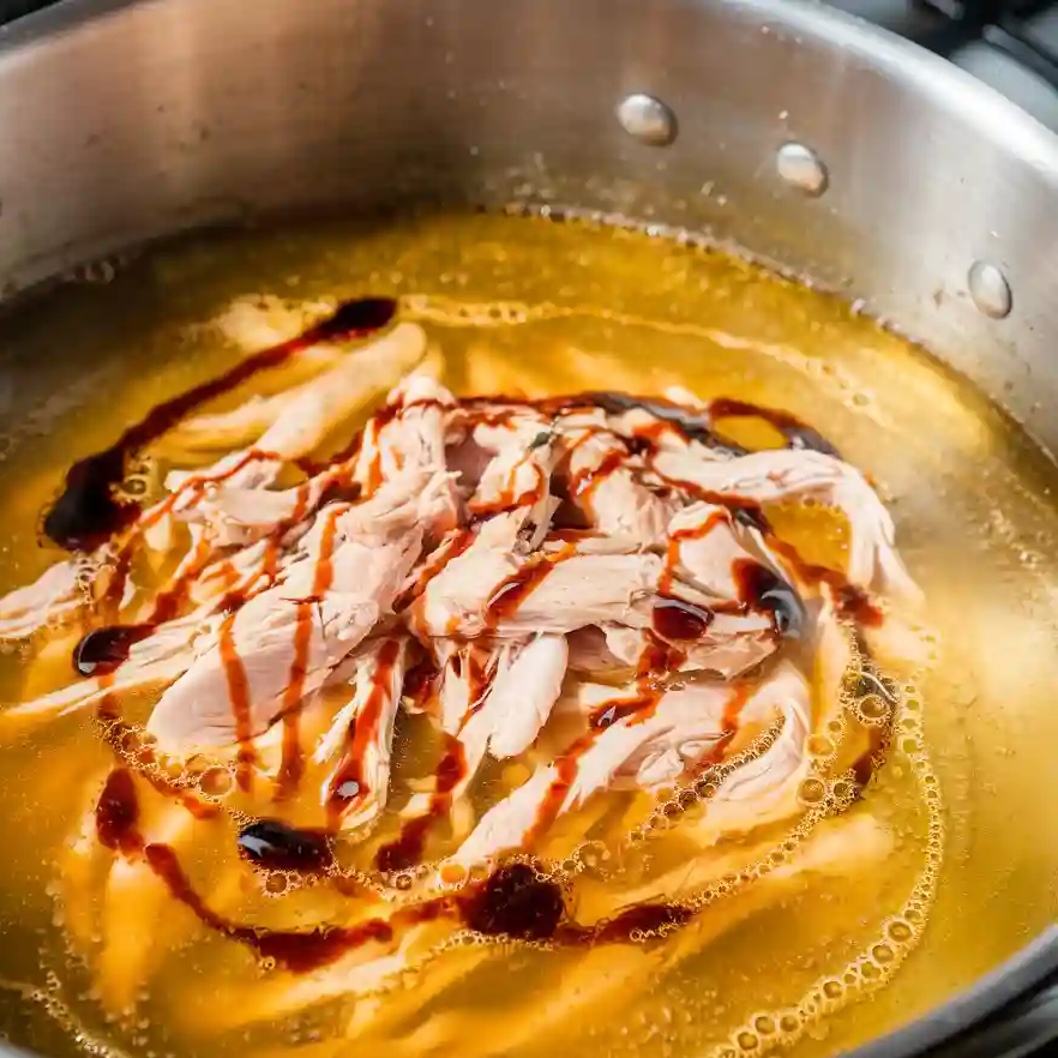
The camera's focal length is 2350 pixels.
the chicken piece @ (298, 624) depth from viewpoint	45.2cm
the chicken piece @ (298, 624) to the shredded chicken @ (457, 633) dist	3.1cm
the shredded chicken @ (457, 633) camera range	45.7cm
